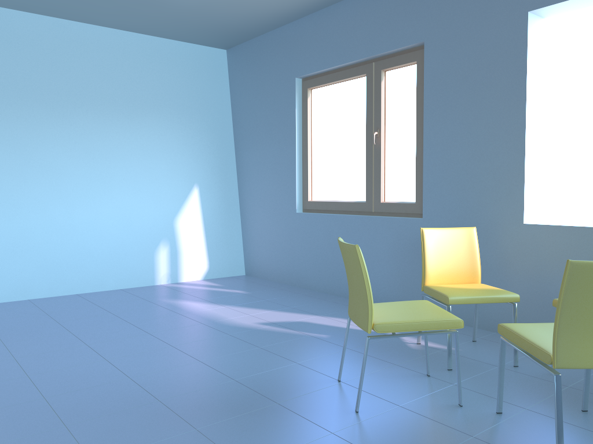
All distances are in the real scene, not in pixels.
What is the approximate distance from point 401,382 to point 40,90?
394cm

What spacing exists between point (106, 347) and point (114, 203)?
2081 mm

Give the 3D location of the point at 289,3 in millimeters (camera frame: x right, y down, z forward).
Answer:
(-61, -1844, 4321)

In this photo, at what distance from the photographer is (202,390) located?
7.80 ft

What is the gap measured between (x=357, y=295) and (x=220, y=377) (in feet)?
2.77

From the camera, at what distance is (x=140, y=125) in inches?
199

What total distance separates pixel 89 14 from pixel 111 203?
169cm

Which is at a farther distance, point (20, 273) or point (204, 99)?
point (204, 99)

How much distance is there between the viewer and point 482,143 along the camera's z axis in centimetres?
332

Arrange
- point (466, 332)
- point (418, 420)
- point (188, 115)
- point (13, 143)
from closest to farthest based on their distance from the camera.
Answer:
point (418, 420) < point (466, 332) < point (13, 143) < point (188, 115)

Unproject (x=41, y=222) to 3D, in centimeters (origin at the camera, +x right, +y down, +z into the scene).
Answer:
(-221, 0, 444)

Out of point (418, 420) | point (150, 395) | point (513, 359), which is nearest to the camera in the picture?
point (418, 420)

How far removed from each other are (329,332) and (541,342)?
5.51ft

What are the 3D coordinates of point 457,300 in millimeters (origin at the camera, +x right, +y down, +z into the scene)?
(817, 398, 2602)

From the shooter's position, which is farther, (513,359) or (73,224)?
(73,224)

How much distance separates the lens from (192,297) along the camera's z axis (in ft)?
14.6

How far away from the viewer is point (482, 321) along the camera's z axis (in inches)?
133

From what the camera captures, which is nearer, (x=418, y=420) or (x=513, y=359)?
(x=418, y=420)

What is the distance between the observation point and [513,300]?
264 centimetres

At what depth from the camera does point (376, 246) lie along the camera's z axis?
409cm

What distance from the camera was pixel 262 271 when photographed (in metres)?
5.38

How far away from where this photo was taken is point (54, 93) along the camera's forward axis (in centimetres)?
458

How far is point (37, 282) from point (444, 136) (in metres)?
3.56
